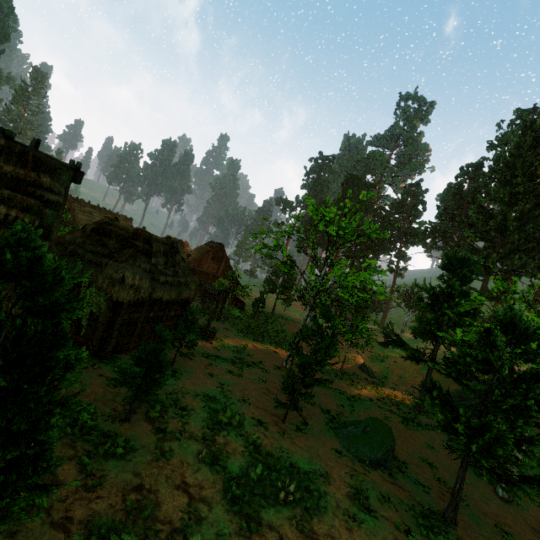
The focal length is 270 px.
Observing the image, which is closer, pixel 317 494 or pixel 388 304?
pixel 317 494

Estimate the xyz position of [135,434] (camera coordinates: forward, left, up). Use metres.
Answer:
(9.41, 4.69, -5.75)

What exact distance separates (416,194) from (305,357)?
53102mm

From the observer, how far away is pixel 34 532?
576 cm

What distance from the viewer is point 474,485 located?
13945 mm

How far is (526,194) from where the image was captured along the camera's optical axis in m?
34.1

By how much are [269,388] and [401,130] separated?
75302mm

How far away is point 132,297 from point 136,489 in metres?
8.08

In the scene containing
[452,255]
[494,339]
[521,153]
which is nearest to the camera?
[494,339]

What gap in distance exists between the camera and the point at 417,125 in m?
70.8

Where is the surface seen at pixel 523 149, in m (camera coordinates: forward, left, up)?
(35.34, -33.19, 15.74)

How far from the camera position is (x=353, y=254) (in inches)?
2211

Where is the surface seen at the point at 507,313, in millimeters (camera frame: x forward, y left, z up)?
(10578, -9305, -1702)

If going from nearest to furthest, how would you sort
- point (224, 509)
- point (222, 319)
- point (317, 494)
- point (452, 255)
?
1. point (224, 509)
2. point (317, 494)
3. point (452, 255)
4. point (222, 319)

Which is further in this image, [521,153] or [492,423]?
[521,153]

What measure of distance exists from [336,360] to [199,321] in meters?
14.9

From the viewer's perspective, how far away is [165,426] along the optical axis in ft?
33.7

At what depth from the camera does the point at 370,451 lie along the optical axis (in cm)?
1309

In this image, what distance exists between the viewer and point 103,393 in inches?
426

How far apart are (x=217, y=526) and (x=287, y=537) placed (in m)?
2.06

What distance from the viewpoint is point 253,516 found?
7.98 m

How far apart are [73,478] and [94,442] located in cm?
128
